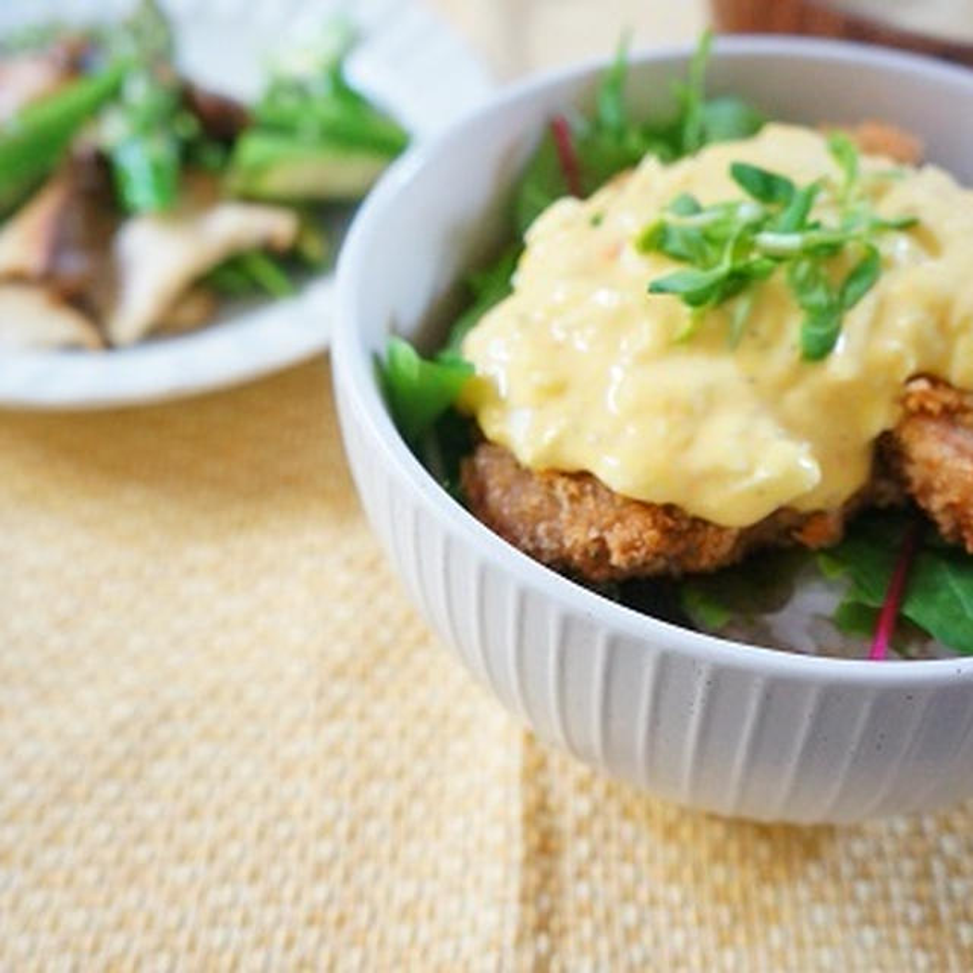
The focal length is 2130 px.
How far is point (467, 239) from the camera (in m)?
0.417
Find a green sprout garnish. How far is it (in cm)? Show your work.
Position in the image: (773, 247)
Endpoints: (642, 250), (915, 222)
Size in the image = sqrt((915 - 642)^2 + (250 - 222)^2) = 274 px
Real size ≈ 4.7 cm
Distance = focal length * real size / size in the image = 2130 * 4.7 / 274 = 36.5 cm
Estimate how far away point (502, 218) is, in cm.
42.5
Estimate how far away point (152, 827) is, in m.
0.390
